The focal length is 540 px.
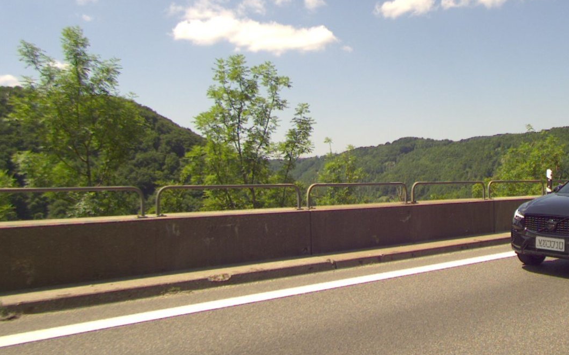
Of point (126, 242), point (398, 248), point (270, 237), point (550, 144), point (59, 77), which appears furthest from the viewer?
point (550, 144)

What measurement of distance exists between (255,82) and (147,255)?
8561 mm

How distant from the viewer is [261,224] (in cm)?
817

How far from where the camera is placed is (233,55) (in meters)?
14.6

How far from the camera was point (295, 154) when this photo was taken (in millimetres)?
16605

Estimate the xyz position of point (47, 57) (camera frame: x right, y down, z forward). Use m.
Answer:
(-5.85, -2.89, 14.24)

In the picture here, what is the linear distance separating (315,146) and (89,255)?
33.9 feet

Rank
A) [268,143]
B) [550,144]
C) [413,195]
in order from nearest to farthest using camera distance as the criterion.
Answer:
[413,195], [268,143], [550,144]

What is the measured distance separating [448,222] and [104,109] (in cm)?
858

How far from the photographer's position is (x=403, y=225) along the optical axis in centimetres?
980

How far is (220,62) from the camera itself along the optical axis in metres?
14.3

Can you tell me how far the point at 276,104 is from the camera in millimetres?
15829

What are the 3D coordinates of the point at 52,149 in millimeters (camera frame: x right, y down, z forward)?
(-5551, -655, 13840)

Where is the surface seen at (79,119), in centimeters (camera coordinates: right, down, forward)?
(-493, -136, 1377)

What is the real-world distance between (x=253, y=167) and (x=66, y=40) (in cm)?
554

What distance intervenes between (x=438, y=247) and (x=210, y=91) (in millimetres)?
8284

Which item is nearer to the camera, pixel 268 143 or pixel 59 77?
pixel 59 77

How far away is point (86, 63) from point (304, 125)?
19.6ft

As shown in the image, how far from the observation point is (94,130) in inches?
556

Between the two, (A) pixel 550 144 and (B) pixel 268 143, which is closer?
(B) pixel 268 143

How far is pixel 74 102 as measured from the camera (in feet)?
45.2

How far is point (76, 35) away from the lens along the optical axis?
13536mm
